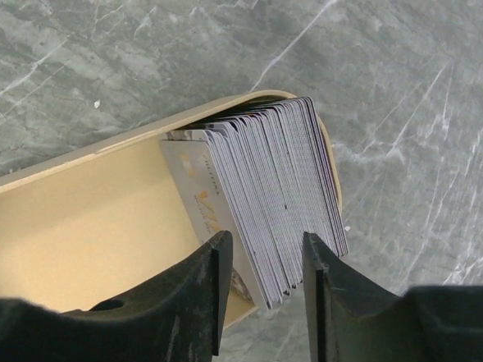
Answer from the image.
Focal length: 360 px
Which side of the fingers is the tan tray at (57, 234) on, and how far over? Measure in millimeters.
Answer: 96 millimeters to the left
